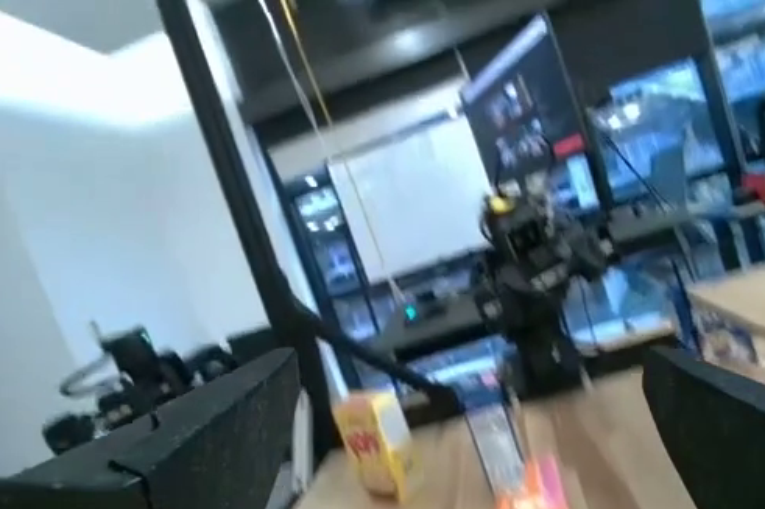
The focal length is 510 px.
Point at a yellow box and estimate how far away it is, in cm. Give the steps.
Location: (368, 414)
Opposite edges: (361, 393), (399, 502)
Apparent span = √((399 − 361)² + (502 − 393)²) = 115 px
True span ≈ 13.4 cm
Depth = focal length × true span ÷ apparent span = 510 × 13.4 ÷ 115 = 59.4 cm
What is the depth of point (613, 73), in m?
3.40
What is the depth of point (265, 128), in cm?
359.5
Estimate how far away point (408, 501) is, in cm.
58.0
